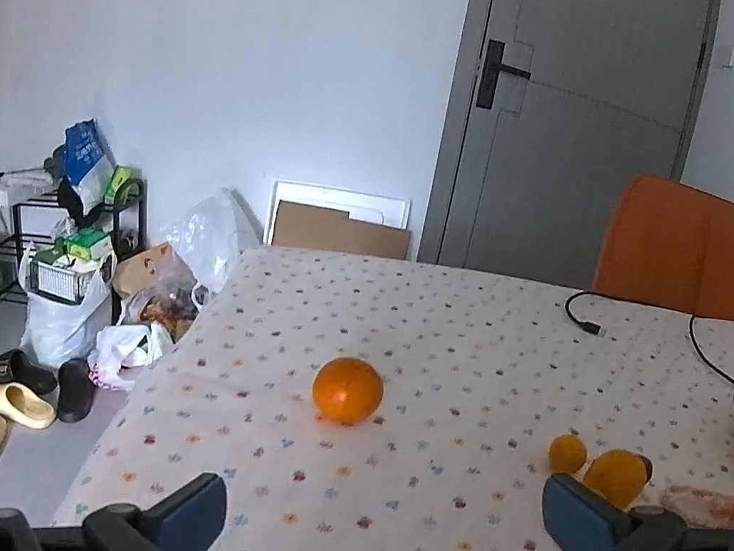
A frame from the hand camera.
Find the real distance, not the image one, between the small orange fruit at pixel <565, 451> and the dotted cloth at pixel <410, 513>. [inches]
4 in.
Is the larger orange fruit at pixel <347, 387> more than 0.7 in wide, edge to edge?
Options: No | Yes
Yes
